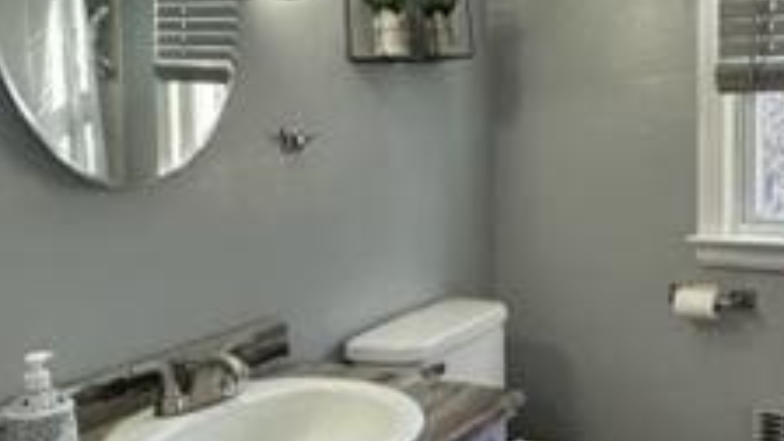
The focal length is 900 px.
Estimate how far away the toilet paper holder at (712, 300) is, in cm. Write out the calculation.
Edge pixels: (668, 303), (757, 303)
Physical size ≈ 22.0 cm
Apparent size = 757 − 668 = 89 px
Depth = focal length × physical size ÷ apparent size = 900 × 22.0 ÷ 89 = 222.5 cm
